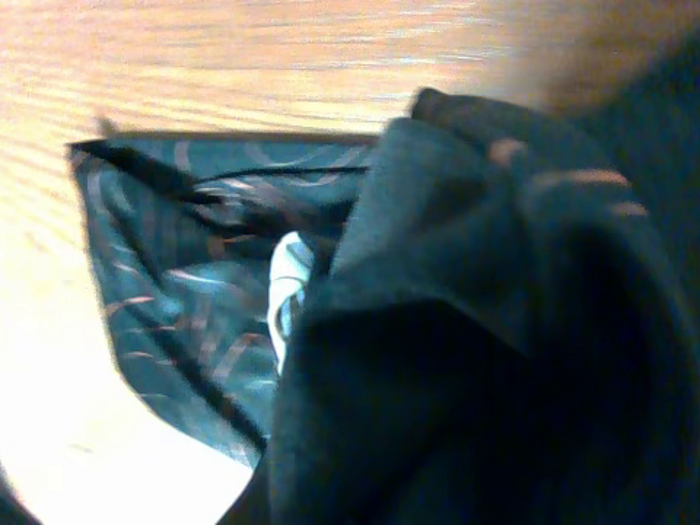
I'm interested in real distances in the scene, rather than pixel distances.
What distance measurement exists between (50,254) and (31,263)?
0.032m

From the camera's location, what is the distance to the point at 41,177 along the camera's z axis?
0.297 metres

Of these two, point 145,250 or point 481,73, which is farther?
point 145,250

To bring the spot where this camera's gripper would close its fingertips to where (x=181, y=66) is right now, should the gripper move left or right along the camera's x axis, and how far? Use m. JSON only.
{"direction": "left", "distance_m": 0.073}

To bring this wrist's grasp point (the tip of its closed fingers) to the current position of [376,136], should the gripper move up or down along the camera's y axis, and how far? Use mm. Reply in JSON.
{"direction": "up", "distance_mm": 81}

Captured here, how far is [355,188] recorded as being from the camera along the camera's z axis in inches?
7.26

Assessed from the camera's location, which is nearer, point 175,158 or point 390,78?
point 390,78

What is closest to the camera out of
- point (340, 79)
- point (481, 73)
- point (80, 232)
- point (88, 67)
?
point (481, 73)

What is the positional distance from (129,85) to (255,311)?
0.129 metres

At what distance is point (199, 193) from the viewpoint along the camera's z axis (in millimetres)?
228

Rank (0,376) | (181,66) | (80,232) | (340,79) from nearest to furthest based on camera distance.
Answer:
(340,79) → (181,66) → (80,232) → (0,376)

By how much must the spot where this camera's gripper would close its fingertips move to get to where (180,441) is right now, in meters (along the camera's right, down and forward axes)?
(-0.112, 0.086, 0.221)

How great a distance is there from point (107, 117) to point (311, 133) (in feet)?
0.428

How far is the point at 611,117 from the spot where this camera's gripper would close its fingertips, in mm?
115

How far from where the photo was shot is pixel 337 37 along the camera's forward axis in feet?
0.559

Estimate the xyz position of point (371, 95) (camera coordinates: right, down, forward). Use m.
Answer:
(0.008, -0.061, 0.171)

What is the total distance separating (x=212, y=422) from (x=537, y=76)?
0.247 meters

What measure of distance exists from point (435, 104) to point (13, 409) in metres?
0.509

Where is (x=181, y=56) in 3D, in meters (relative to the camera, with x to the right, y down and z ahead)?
(-0.076, -0.093, 0.209)

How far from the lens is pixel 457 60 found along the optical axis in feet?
0.503

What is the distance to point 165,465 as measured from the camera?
0.338 m

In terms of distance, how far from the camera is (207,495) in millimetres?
321

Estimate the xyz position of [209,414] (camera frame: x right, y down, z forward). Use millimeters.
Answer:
(-84, 91, 280)

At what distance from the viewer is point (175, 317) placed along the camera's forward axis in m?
0.267

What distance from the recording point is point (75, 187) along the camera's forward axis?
0.282 m

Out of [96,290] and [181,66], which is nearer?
[181,66]

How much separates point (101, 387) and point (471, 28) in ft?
1.128
